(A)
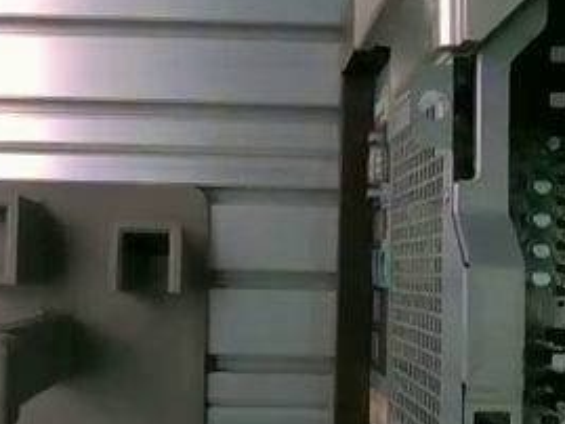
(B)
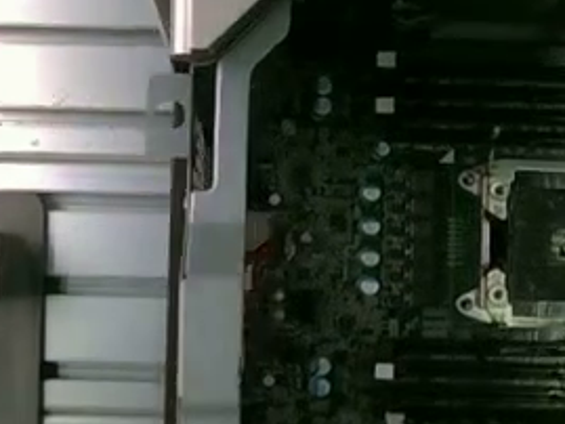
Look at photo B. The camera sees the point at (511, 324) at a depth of 377 mm.
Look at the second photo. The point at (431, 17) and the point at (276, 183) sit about 97 mm from each other.
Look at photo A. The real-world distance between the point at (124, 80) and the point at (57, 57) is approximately 34 mm.
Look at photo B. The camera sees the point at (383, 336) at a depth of 373 mm.
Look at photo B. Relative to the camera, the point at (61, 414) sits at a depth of 382 mm.
